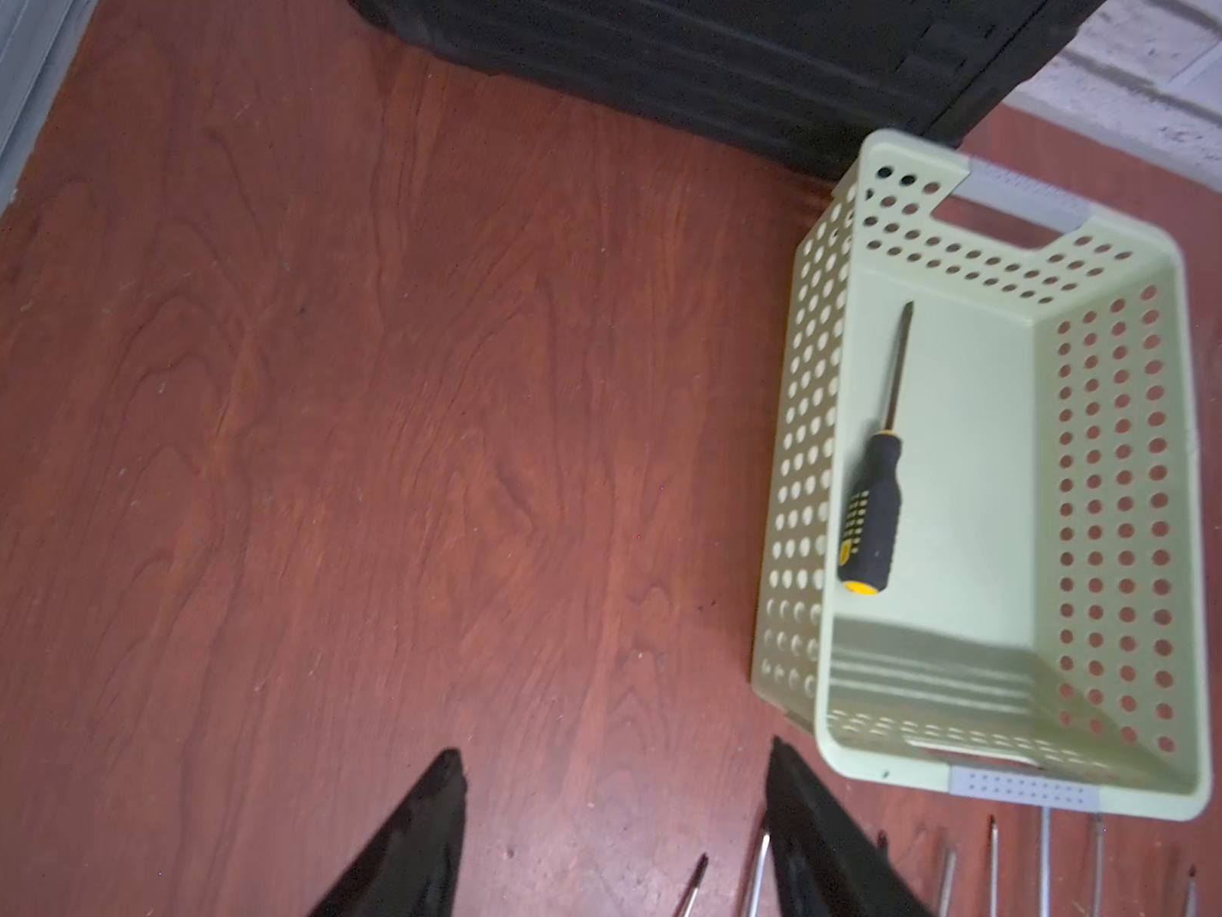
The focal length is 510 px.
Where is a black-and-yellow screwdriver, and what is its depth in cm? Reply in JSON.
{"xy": [874, 509], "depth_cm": 30.2}
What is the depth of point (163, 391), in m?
0.27
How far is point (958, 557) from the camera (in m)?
0.33
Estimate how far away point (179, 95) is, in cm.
29.0
